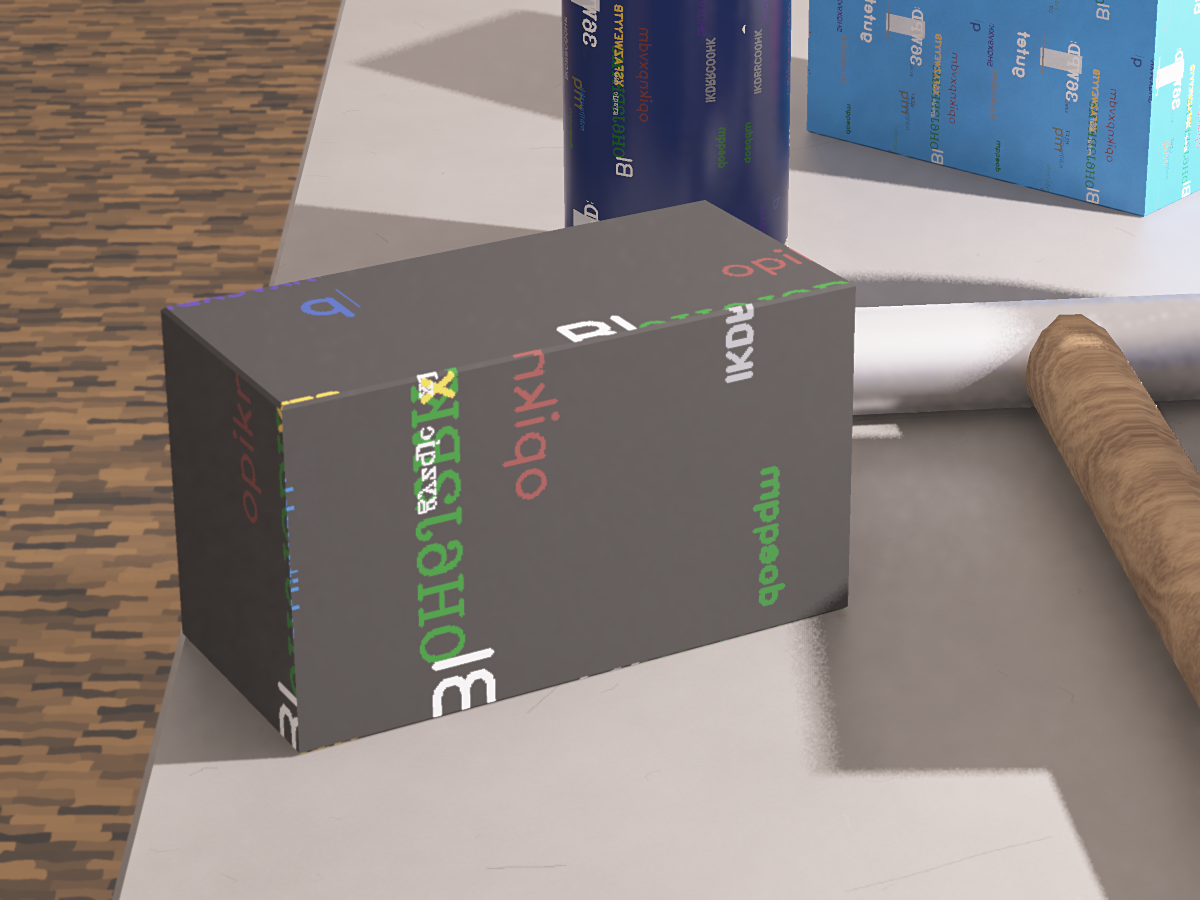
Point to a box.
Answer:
(508, 466)

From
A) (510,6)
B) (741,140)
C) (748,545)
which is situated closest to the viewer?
(748,545)

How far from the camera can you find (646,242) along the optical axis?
2.319 feet

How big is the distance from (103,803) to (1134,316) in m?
1.247

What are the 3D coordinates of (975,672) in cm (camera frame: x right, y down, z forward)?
(7.9, 4.7, 68.7)

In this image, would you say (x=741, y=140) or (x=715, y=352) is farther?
(x=741, y=140)

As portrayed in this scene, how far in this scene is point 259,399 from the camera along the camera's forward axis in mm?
635

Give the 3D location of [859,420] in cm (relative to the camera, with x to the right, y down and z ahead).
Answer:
(6.4, -0.7, 80.9)

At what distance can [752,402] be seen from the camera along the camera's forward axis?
68.1cm

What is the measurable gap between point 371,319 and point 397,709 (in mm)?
79

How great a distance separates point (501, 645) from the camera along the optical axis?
67.2cm

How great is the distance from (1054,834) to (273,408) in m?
0.171

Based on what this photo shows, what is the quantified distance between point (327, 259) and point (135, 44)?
251.5 centimetres

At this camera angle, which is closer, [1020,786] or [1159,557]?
[1020,786]

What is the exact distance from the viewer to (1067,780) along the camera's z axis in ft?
2.117

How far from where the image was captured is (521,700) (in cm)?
67.8

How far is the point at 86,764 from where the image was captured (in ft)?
6.541

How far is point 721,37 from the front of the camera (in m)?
0.838
